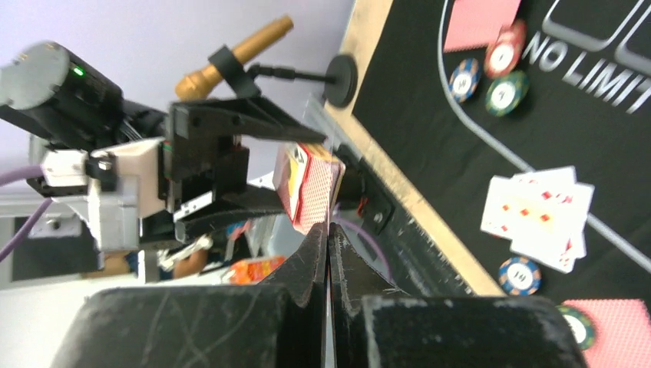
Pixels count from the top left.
[INFO] pixel [351, 94] depth (from camera) (centimetres): 64.5
[INFO] distance pixel [219, 114] to pixel [545, 35] (centimetres): 33.3
[INFO] pixel [545, 35] depth (from camera) (centimetres): 33.9
[INFO] pixel [190, 288] camera distance (centimetres): 3.4
[INFO] true distance pixel [351, 94] to pixel [408, 104] (centimetres): 16.1
[INFO] distance from pixel [190, 288] to pixel [15, 320] (centimetres): 306.8
[INFO] nearest to cam (pixel [15, 320]|pixel [219, 114]): pixel [219, 114]
[INFO] lens-to-pixel [408, 104] distance (centimetres): 51.6
